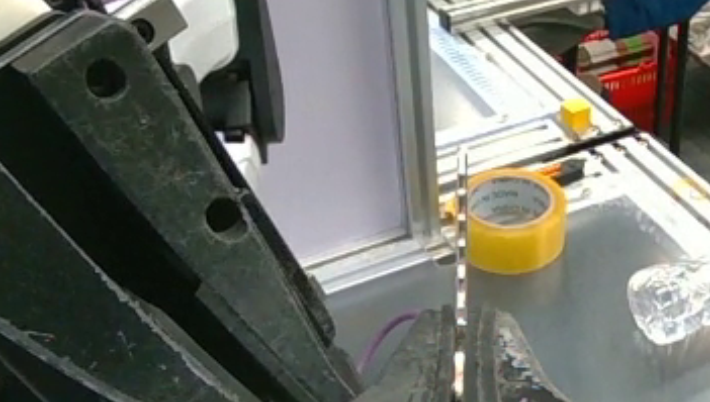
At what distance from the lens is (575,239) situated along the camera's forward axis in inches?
32.45

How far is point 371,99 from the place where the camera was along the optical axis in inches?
30.48

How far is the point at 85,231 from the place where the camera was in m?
0.172

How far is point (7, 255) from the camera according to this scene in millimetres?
157

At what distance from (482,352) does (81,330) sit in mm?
77

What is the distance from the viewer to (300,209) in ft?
2.663

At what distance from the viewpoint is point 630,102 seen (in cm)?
199.6

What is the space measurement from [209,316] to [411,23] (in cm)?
58.4

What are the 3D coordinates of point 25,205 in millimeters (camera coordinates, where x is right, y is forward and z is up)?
(-55, 158, -1)

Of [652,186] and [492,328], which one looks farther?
[652,186]

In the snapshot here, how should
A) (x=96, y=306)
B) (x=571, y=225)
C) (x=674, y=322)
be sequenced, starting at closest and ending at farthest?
(x=96, y=306), (x=674, y=322), (x=571, y=225)

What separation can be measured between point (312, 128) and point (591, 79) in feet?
4.368

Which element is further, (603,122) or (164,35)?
(603,122)

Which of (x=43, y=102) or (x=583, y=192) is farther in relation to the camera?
(x=583, y=192)

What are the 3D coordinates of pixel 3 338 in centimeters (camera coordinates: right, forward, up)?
(-6.4, 17.1, -2.6)

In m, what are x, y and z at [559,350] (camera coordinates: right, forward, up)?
(0.172, 0.711, -0.125)

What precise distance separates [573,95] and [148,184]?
929mm

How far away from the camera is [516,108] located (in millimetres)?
1023

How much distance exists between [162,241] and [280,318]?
26 millimetres

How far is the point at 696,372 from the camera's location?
26.48 inches

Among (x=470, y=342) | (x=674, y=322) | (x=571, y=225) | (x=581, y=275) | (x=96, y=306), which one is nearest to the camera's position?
(x=470, y=342)

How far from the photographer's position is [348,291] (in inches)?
31.72
